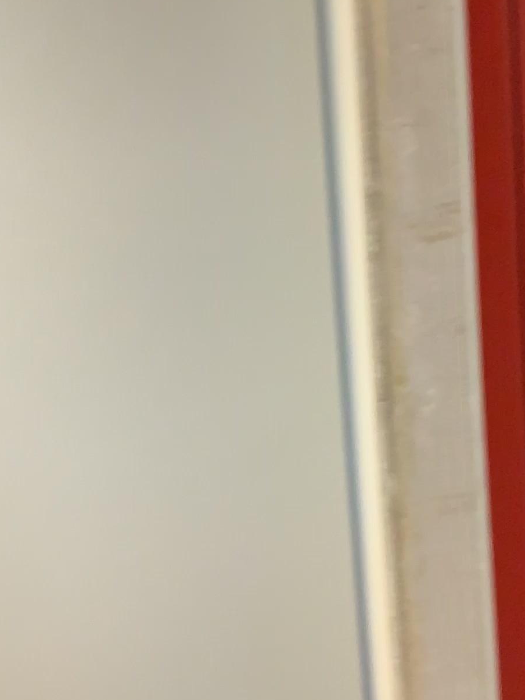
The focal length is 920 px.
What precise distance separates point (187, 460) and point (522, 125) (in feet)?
1.63

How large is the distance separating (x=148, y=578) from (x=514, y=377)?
0.45 metres

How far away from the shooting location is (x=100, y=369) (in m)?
0.98

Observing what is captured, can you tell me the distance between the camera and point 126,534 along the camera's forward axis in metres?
1.00

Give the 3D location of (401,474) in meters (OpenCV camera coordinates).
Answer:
(0.16, 0.14, 1.04)

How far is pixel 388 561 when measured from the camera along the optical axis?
1.10 metres

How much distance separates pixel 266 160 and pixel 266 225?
0.24 ft

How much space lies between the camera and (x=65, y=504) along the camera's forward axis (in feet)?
3.18

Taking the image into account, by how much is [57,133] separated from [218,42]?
21cm

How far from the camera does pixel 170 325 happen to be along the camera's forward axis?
1007 mm

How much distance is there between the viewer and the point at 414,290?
3.30 feet

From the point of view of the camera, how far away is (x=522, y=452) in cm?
96

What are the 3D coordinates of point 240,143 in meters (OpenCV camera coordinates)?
(-0.02, -0.23, 1.03)

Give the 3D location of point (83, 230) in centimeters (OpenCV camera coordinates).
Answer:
(-19, -13, 96)

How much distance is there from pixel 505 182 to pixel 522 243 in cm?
7

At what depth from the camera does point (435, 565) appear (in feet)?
3.42

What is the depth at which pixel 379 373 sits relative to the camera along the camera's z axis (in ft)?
3.46
